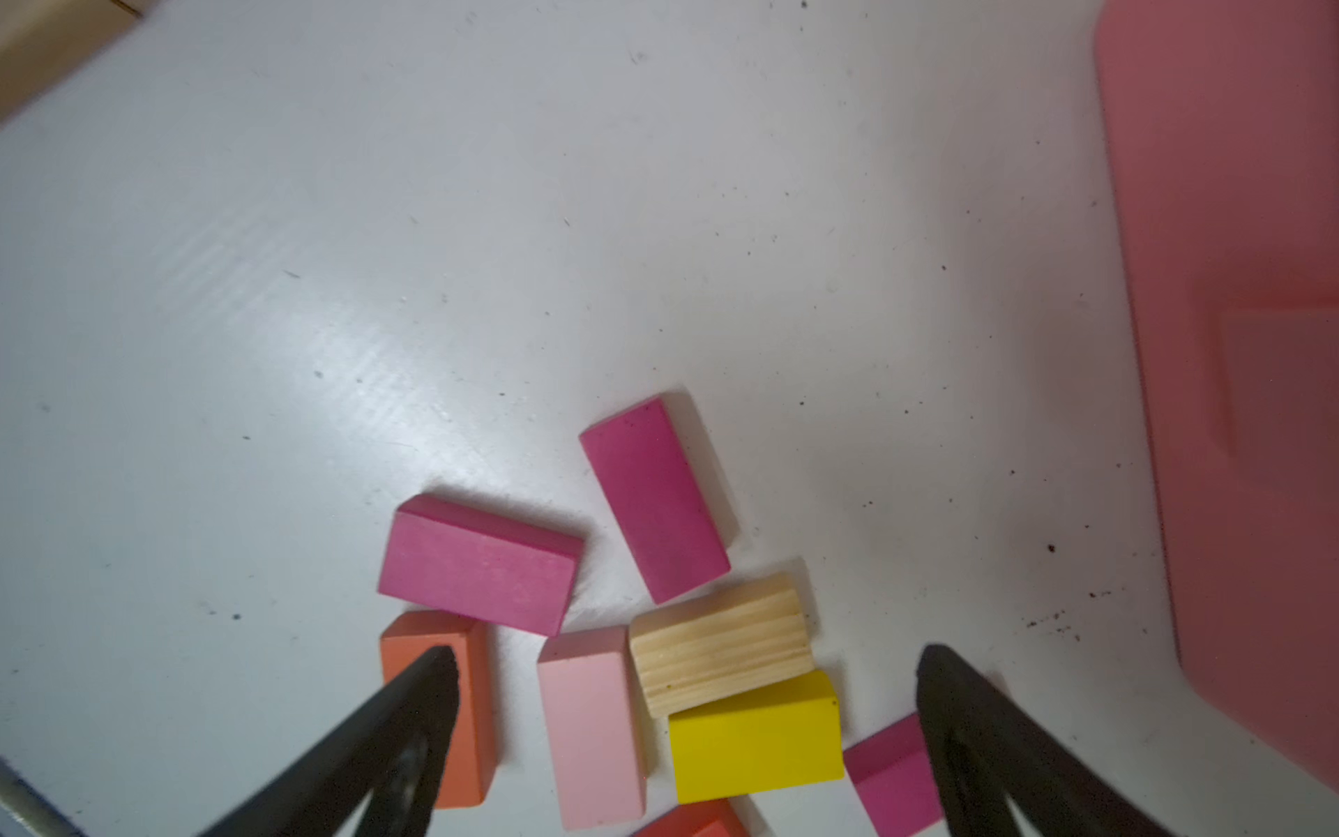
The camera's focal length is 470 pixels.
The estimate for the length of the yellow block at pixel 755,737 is 6.2 centimeters.
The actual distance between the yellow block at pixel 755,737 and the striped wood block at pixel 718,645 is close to 3.6 centimeters.
